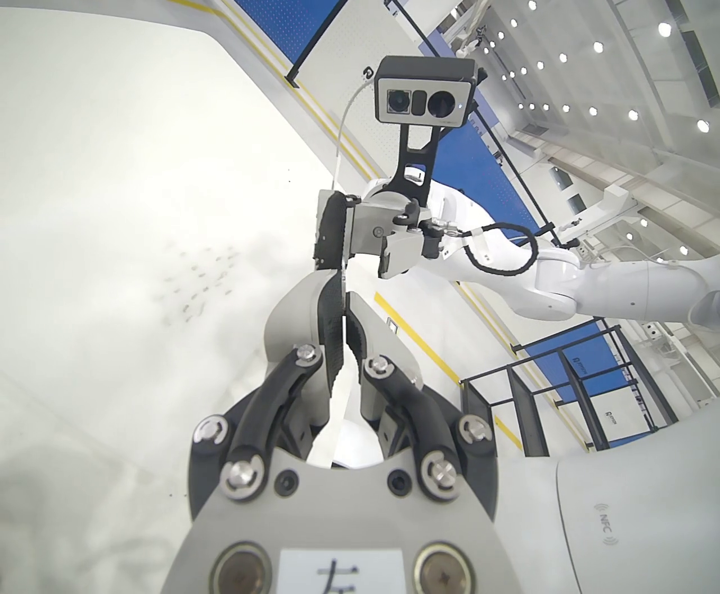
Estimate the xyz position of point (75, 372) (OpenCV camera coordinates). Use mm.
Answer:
(-184, 51, 168)

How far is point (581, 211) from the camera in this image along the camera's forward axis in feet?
15.265

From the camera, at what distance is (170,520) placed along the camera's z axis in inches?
6.76

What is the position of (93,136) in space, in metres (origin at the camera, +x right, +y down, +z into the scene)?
(-0.252, -0.157, 0.242)

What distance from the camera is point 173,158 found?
304mm

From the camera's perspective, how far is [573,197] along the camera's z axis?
4.701 metres

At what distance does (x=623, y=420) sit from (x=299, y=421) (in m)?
4.758

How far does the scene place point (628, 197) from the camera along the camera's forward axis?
3708 mm

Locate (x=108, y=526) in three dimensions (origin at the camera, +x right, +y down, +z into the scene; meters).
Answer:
(-0.148, 0.141, 0.147)

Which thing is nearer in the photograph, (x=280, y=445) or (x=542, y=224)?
(x=280, y=445)

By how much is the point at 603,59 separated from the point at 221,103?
572.6 centimetres

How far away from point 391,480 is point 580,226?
582.8 centimetres

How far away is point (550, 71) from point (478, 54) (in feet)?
4.384

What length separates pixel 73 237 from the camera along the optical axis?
0.653ft

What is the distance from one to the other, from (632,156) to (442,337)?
490.2 cm

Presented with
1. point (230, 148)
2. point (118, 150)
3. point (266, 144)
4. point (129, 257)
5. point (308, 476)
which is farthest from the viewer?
point (266, 144)

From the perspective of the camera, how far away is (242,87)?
0.495 metres

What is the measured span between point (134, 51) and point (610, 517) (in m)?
0.781

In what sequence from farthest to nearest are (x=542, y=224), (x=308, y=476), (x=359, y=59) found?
(x=542, y=224) → (x=359, y=59) → (x=308, y=476)

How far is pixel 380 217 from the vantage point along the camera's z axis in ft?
0.649

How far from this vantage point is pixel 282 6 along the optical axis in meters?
2.091

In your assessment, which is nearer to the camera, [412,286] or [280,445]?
[280,445]

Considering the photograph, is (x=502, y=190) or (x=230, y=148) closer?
(x=230, y=148)
